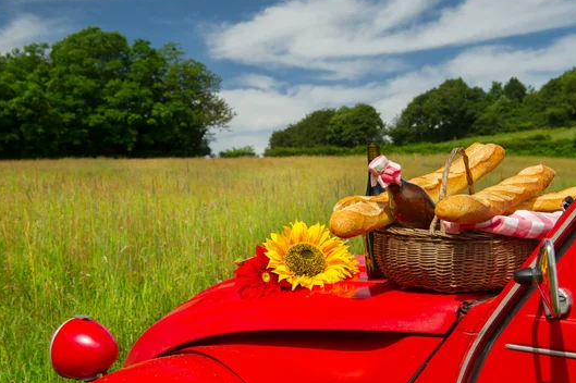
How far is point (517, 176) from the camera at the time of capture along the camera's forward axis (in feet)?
5.72

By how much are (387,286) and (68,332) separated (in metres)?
0.97

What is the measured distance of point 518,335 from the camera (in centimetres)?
103

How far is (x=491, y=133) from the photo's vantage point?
75.7 meters

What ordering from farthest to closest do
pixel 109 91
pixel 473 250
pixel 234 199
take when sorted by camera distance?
pixel 109 91 > pixel 234 199 > pixel 473 250

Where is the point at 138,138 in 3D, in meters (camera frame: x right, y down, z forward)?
(-15.94, -5.64, 54.85)

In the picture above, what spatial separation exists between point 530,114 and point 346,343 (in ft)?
286

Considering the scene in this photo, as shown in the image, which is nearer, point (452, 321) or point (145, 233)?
point (452, 321)

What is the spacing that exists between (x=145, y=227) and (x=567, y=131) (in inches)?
2462

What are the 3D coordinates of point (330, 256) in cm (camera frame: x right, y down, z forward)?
(14, 21, 166)

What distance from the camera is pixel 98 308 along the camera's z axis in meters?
3.82

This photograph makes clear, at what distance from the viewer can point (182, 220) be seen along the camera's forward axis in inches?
223

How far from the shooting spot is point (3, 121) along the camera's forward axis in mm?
47644

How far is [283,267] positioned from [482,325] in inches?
25.6

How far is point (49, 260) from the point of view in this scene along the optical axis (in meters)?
4.75

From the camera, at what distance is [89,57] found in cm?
5398

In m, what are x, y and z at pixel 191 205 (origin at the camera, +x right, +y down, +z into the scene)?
(-1.23, 0.17, 6.53)

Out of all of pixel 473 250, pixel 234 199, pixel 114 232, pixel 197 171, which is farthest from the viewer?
pixel 197 171

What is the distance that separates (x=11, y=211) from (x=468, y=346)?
20.0 feet

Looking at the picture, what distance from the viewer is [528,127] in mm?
71368

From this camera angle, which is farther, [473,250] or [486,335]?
[473,250]

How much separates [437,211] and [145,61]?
57123 millimetres

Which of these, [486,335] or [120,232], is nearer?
[486,335]
